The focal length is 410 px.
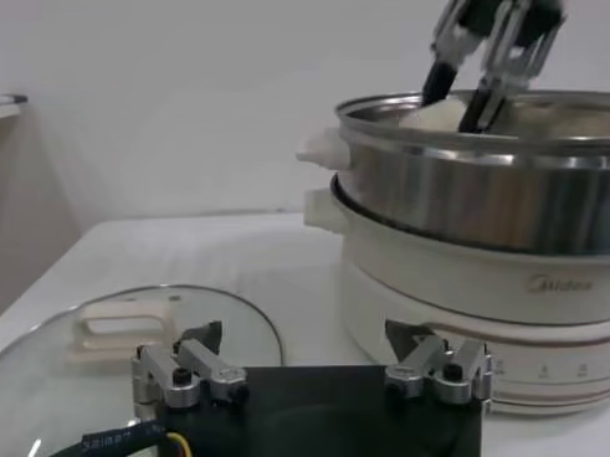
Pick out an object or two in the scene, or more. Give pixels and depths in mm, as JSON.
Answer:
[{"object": "lid", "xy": [44, 360], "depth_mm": 402}]

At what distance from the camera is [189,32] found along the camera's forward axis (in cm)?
64.7

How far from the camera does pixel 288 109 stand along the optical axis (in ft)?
2.302

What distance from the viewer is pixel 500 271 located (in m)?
0.284

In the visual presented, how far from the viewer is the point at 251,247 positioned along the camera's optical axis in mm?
645

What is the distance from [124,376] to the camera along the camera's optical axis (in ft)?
1.258

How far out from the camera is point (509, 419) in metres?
0.343

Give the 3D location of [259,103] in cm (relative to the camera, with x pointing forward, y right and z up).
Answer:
(69.6, -7.9, 21.1)

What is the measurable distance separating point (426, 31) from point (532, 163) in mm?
492

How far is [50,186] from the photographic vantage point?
73.3cm

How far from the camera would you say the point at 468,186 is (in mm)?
272

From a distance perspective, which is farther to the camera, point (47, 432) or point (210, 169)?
point (210, 169)

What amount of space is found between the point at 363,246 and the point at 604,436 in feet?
0.787

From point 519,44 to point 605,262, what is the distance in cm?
15.5

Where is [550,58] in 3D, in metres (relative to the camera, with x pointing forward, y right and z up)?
(0.682, 0.393, 0.271)

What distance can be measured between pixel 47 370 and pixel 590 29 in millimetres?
881

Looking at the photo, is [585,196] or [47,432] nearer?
[585,196]

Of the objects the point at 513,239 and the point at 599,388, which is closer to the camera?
the point at 513,239
